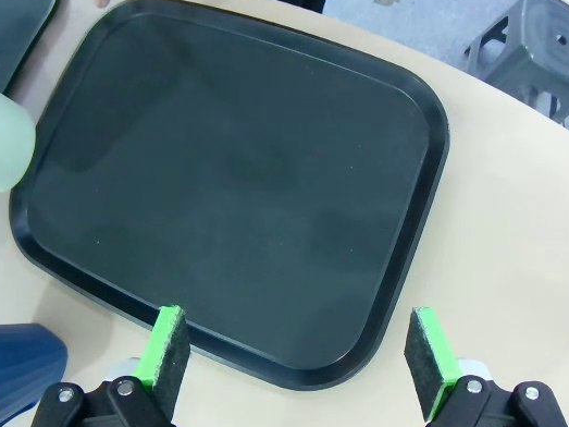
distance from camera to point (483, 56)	1185mm
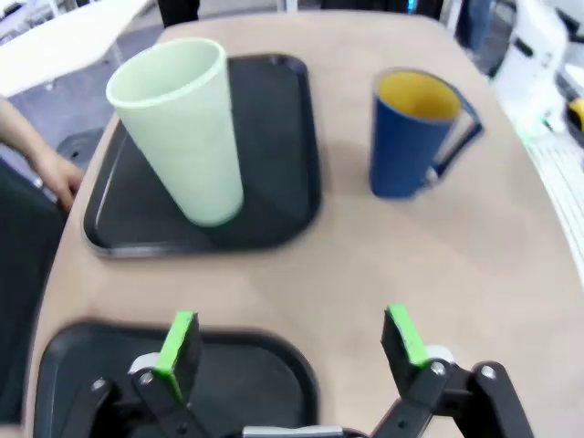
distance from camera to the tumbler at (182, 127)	205mm
